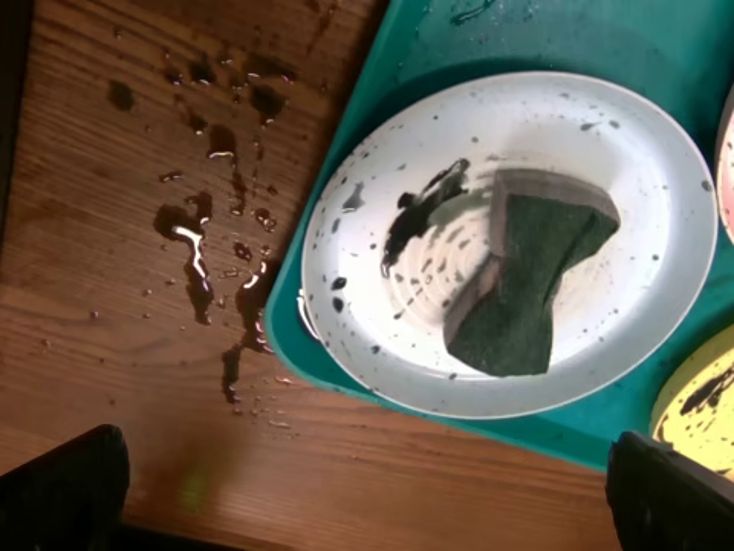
How far left or right of the fingertips is the white plate @ [561, 123]?
a: left 0.082 m
b: right 0.082 m
=> b: right 0.082 m
How far left or right of the fingertips is the tray @ [664, 46]?
a: left 0.116 m
b: right 0.116 m
=> b: right 0.116 m
How far left or right of the fingertips is the sponge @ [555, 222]?
a: left 0.076 m
b: right 0.076 m
=> b: right 0.076 m
Tell me the distance from the viewpoint to the sponge.
a: 0.031 m
b: 0.200 m
c: 0.058 m
d: 0.108 m
=> b: 0.200 m
